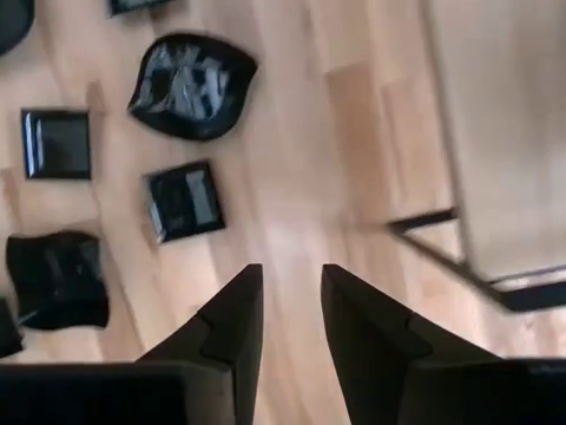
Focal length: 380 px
To line up with the small black plate at <56, 129>, the gripper should sidestep left.
With respect to the small black plate at <56, 129>, the black dish at <191, 64> is positioned to the right in the frame.
Toward the small black plate at <56, 129>, the black dish at <191, 64> must move in the image in this vertical direction: down.
